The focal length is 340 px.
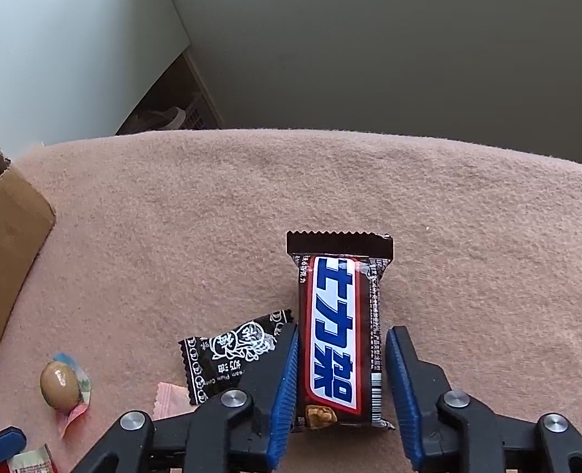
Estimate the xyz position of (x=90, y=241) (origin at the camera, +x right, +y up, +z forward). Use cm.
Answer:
(-12.9, -0.2, 18.8)

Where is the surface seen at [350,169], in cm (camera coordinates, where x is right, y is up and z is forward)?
(2.8, 3.3, 15.9)

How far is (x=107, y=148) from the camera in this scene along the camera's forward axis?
0.234m

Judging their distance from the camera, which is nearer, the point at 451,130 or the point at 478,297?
the point at 478,297

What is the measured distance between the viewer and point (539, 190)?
12.7cm

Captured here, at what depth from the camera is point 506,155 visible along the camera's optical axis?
0.460 feet

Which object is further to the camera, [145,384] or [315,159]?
[315,159]

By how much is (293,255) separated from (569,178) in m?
0.140

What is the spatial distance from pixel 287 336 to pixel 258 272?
0.044 metres

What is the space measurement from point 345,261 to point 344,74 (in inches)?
22.26

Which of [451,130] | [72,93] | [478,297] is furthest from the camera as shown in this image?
[451,130]

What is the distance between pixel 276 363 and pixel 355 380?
0.026 m

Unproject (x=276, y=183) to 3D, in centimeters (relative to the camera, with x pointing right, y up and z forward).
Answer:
(-0.7, 2.7, 16.7)

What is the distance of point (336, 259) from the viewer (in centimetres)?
11.6

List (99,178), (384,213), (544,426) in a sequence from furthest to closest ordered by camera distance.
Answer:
(99,178)
(384,213)
(544,426)

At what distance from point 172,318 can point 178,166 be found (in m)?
0.095

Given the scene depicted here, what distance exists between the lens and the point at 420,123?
24.39 inches

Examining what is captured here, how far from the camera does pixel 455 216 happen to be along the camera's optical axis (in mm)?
133

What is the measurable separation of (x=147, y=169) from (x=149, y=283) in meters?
0.083

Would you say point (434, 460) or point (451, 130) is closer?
point (434, 460)

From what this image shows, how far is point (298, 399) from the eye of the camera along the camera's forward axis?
96 mm

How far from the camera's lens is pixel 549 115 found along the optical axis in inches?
18.49

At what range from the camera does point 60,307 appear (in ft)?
0.558
